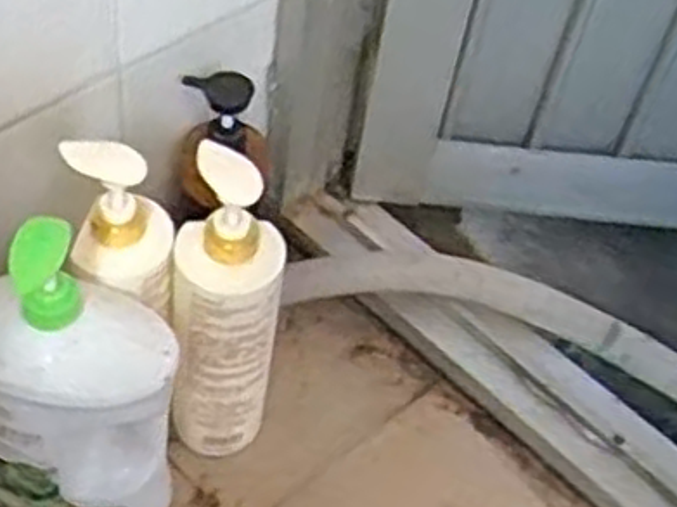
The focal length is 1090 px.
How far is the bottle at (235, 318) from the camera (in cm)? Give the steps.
Endpoints: (233, 149), (221, 456)
Actual size ≈ 21.9 cm
Size in pixels = √((233 − 221)² + (456 − 149)²) = 307 px
Depth = focal length × actual size ÷ size in pixels = 1090 × 21.9 ÷ 307 = 77.8 cm
